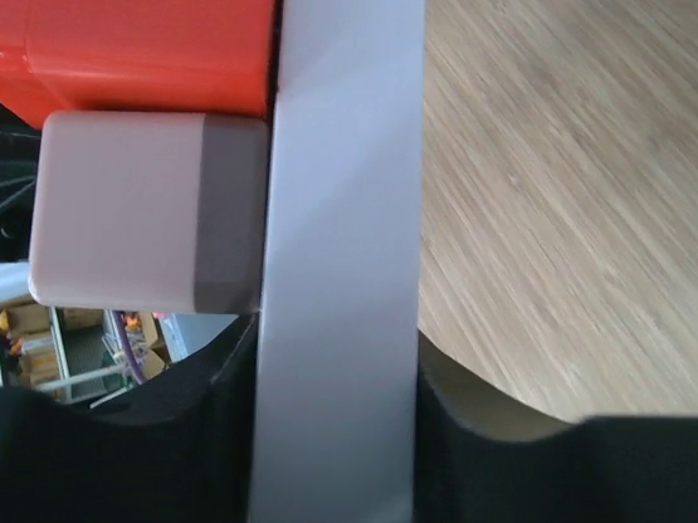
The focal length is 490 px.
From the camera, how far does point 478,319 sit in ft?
0.964

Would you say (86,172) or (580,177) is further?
(580,177)

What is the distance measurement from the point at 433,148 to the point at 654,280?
0.142m

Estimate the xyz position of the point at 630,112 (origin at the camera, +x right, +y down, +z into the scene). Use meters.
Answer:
(0.117, -0.062, 0.206)

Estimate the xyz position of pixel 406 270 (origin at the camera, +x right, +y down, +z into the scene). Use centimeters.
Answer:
(1.1, 0.2, 9.8)

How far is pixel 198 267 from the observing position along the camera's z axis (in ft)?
0.304

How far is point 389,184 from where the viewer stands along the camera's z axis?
0.099 m

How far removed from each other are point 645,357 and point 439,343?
5.05 inches

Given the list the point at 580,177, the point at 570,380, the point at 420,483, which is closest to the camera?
the point at 420,483

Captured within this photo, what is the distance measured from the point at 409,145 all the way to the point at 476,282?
0.204 meters

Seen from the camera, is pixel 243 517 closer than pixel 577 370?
Yes

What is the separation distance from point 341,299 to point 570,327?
188mm

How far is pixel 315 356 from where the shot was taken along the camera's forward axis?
0.307 feet

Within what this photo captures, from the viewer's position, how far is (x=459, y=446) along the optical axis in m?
0.067

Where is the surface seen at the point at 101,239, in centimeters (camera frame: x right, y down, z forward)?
(-4.7, -0.4, 9.1)

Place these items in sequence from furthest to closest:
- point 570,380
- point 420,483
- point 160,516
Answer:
point 570,380 → point 420,483 → point 160,516

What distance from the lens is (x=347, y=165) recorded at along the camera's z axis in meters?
0.098

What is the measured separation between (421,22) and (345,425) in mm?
82

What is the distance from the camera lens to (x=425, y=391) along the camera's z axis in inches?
3.49

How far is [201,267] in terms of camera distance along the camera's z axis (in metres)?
0.093

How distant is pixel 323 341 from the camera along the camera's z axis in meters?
0.094

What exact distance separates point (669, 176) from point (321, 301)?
6.85 inches
